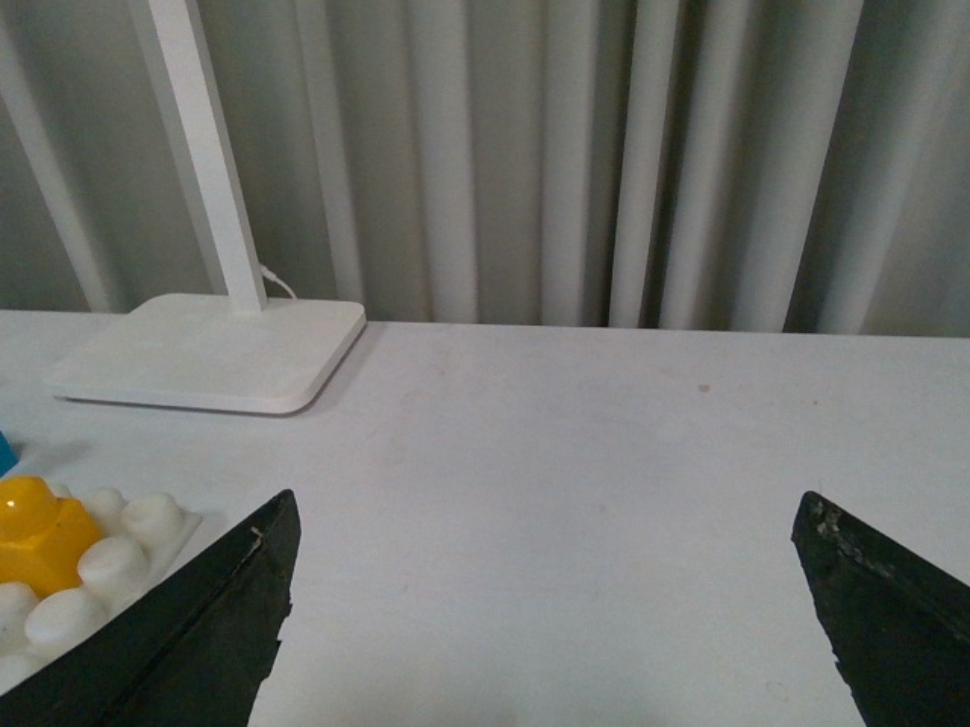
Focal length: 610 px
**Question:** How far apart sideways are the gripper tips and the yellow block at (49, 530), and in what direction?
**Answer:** Left 198mm

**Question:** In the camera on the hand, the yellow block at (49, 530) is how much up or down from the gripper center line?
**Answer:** Down 121mm

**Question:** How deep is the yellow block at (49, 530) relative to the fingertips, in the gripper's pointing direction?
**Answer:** 113mm

